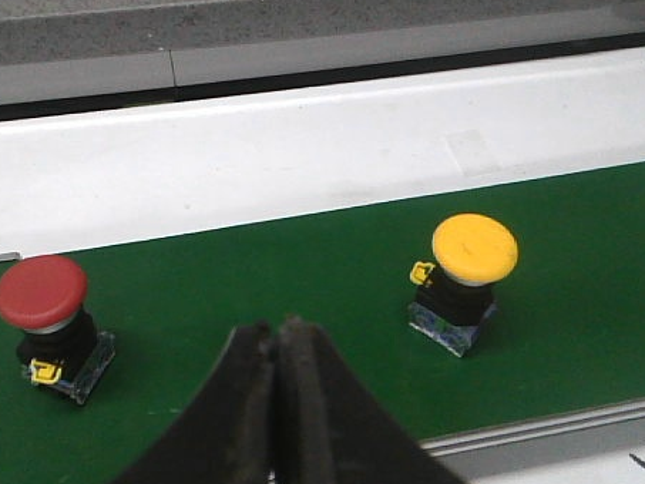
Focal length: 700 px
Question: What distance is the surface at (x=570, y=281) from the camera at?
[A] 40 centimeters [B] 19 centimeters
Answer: [A] 40 centimeters

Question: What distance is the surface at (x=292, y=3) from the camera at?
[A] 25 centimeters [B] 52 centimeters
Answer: [B] 52 centimeters

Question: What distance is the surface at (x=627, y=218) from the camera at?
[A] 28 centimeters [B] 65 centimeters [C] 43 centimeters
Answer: [C] 43 centimeters

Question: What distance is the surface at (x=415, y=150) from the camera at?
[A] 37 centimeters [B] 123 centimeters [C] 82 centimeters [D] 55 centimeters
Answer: [D] 55 centimeters

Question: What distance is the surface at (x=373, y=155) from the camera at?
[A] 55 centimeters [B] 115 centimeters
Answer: [A] 55 centimeters

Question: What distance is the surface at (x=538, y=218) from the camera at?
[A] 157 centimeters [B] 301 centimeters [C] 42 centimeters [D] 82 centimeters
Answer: [C] 42 centimeters

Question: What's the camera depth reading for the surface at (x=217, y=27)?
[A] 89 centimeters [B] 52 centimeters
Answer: [B] 52 centimeters

